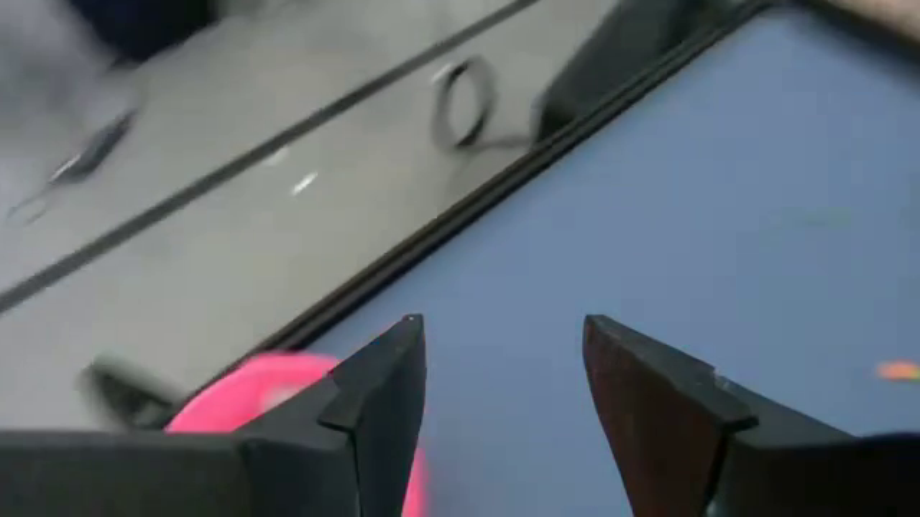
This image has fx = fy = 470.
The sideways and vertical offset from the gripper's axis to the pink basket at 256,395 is 5.3 inches to the left and 4.5 inches down.
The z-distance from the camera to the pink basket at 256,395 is 11.0 inches.
